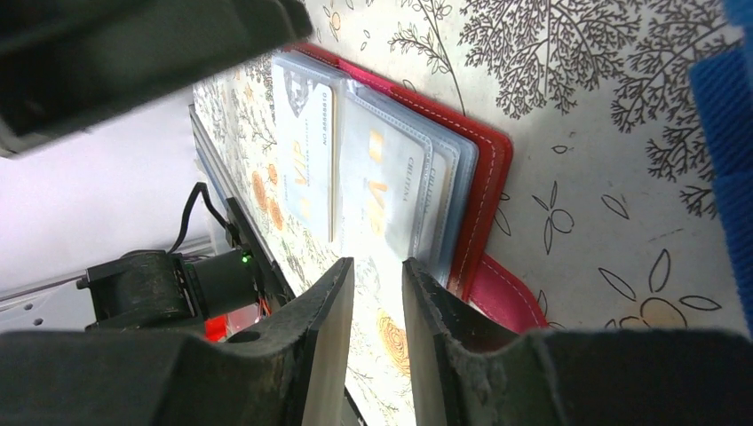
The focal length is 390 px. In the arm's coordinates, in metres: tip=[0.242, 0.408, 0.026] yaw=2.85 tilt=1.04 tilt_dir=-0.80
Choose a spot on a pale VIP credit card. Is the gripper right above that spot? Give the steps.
Pale VIP credit card: at (305, 102)
Where the gripper would land: (423, 247)
Offset right in the picture ~ -0.076 m
Offset up in the picture ~ 0.051 m
Picture right, in the arm's axes = (cos(yaw), sin(yaw)) = (cos(2.85), sin(2.85)) = (-0.958, 0.287)
Picture up, in the arm's axes = (-sin(yaw), cos(yaw)) = (-0.287, -0.958)
Move = offset right * picture right + offset up * picture up = -0.076 * (-0.958, 0.287) + 0.051 * (-0.287, -0.958) = (0.058, -0.071) m
Target = tip + move = (0.242, 0.408) + (0.058, -0.071) = (0.300, 0.337) m
Length of the move = sqrt(0.058**2 + (-0.071)**2) = 0.092 m
Lined up (within 0.02 m)? 0.092 >= 0.02, so no
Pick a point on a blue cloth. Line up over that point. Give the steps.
Blue cloth: at (723, 73)
Where the gripper would land: (423, 247)
Offset right in the picture ~ 0.082 m
Offset up in the picture ~ 0.075 m
Picture right, in the arm's axes = (cos(yaw), sin(yaw)) = (cos(2.85), sin(2.85)) = (-0.958, 0.287)
Picture up, in the arm's axes = (-sin(yaw), cos(yaw)) = (-0.287, -0.958)
Move = offset right * picture right + offset up * picture up = 0.082 * (-0.958, 0.287) + 0.075 * (-0.287, -0.958) = (-0.100, -0.048) m
Target = tip + move = (0.242, 0.408) + (-0.100, -0.048) = (0.142, 0.360) m
Length of the move = sqrt((-0.100)**2 + (-0.048)**2) = 0.111 m
Lined up to begin with (within 0.02 m)? 0.111 >= 0.02, so no
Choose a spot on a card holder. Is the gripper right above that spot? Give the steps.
Card holder: at (493, 142)
Where the gripper would land: (423, 247)
Offset right in the picture ~ 0.032 m
Offset up in the picture ~ 0.051 m
Picture right, in the arm's axes = (cos(yaw), sin(yaw)) = (cos(2.85), sin(2.85)) = (-0.958, 0.287)
Picture up, in the arm's axes = (-sin(yaw), cos(yaw)) = (-0.287, -0.958)
Move = offset right * picture right + offset up * picture up = 0.032 * (-0.958, 0.287) + 0.051 * (-0.287, -0.958) = (-0.045, -0.040) m
Target = tip + move = (0.242, 0.408) + (-0.045, -0.040) = (0.197, 0.368) m
Length of the move = sqrt((-0.045)**2 + (-0.040)**2) = 0.060 m
Lined up (within 0.02 m)? 0.060 >= 0.02, so no
